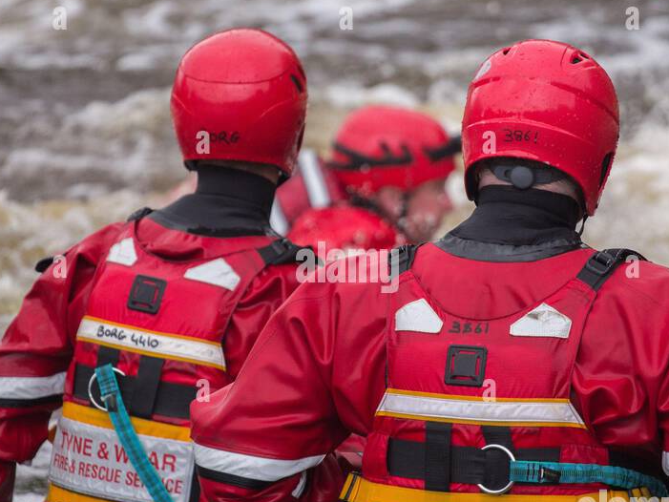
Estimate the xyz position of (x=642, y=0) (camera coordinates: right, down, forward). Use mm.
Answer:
(3128, -2540, 16241)

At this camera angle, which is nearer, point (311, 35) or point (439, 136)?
point (439, 136)

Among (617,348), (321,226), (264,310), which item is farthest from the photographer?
(321,226)

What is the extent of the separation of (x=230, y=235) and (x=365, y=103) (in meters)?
8.59

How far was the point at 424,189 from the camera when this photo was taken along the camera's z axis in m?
6.67

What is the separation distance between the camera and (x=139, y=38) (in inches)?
583

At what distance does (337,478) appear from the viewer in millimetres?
3468

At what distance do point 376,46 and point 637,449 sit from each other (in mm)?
11738

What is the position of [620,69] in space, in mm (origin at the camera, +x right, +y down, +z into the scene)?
(2519, -1598, 14060)

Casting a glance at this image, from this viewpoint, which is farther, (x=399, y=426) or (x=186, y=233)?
(x=186, y=233)

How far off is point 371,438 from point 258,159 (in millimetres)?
1388

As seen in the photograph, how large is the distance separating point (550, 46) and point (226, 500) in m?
1.20

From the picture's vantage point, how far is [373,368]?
3.24m

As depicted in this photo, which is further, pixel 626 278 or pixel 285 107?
pixel 285 107

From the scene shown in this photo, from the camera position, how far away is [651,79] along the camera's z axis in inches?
544

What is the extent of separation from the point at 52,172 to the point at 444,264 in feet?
26.4

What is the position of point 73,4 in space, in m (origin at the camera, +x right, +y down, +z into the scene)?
(-2.63, -2.49, 16.21)

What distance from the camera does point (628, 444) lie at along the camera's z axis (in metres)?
3.15

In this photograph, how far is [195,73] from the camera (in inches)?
178

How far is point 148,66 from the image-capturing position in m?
13.7

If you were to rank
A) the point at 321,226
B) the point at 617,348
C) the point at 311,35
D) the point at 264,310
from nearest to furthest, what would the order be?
the point at 617,348, the point at 264,310, the point at 321,226, the point at 311,35

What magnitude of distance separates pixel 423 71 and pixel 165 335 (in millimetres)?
9903

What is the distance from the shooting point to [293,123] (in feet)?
14.8
